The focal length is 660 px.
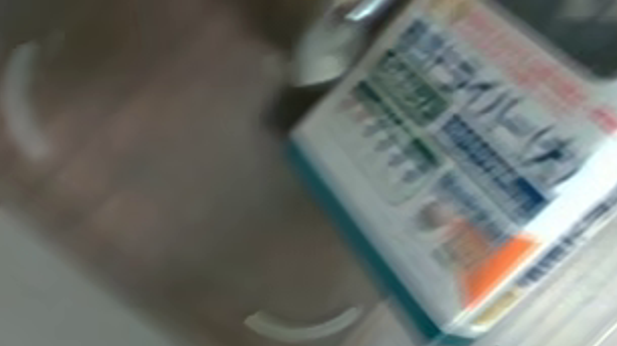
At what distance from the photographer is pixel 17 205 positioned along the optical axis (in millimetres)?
225

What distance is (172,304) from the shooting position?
23.1 centimetres

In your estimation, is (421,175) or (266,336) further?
(266,336)

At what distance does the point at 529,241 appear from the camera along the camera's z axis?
14.8 cm

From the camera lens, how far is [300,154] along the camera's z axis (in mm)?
187

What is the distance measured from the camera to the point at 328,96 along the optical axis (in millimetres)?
186

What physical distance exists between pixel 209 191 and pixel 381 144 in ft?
0.242

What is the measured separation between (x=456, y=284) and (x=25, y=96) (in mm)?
154

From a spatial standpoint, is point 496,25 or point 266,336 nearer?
point 496,25

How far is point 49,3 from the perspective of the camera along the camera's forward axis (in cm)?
21.1

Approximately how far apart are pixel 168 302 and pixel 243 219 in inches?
1.61

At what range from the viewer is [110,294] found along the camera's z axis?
8.75 inches

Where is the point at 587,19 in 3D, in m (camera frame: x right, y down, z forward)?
(0.063, -0.035, 0.152)

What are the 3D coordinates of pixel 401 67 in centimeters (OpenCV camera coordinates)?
(2.4, -2.8, 17.6)

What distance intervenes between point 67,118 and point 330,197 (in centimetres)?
10.0

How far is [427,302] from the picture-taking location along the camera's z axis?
0.156 metres

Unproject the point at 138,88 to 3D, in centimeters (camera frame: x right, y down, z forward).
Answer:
(-5.7, -2.8, 21.6)

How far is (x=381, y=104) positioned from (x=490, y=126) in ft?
0.101

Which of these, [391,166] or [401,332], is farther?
[401,332]

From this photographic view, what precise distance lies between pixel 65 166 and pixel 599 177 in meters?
0.165

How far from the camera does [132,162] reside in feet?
0.726
